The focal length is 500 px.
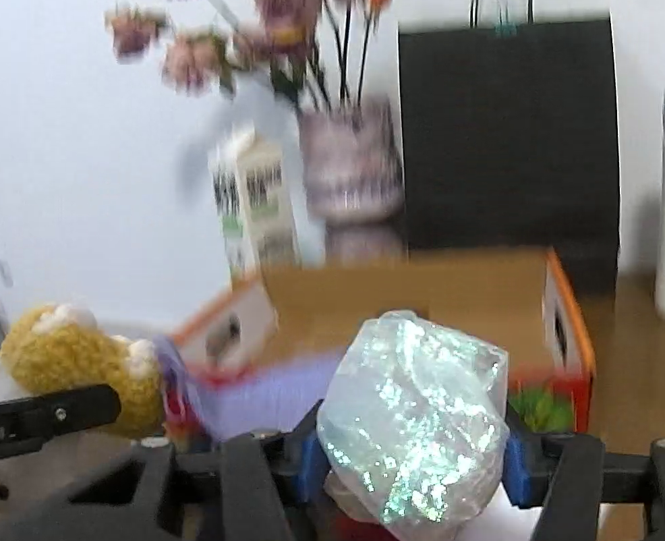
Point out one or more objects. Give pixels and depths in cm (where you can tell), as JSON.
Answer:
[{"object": "purple cloth", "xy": [269, 385]}, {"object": "black paper bag", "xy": [506, 130], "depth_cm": 51.8}, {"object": "open cardboard box", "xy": [568, 338]}, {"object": "milk carton", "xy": [252, 204], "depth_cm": 59.4}]

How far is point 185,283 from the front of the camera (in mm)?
986

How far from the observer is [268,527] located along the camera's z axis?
0.064 m

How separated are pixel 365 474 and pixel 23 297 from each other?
1.594 m

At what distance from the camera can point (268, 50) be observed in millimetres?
506

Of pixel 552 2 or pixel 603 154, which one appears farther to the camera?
pixel 552 2

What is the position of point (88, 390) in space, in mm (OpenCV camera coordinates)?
(-99, 46, 179)

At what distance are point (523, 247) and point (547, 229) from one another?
0.037m

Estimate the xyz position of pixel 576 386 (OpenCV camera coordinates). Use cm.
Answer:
(15.0, 7.2, 27.8)

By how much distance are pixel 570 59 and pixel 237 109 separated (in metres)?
0.532

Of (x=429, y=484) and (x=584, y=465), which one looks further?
(x=429, y=484)

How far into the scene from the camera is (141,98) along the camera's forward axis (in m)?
0.886

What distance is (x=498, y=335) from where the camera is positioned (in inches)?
18.58

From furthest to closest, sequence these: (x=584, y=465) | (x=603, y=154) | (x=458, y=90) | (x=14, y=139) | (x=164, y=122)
1. (x=14, y=139)
2. (x=164, y=122)
3. (x=458, y=90)
4. (x=603, y=154)
5. (x=584, y=465)

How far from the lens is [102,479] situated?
0.078 m

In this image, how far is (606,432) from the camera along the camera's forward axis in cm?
30.8

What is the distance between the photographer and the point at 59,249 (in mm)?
1173

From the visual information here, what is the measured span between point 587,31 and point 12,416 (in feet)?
1.840
